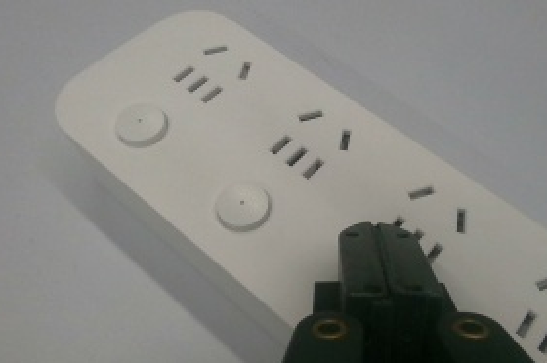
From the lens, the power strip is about 12.3 cm away.
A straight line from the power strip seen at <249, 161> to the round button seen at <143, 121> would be 3.4 cm long.
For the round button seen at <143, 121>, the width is 1.5 cm.
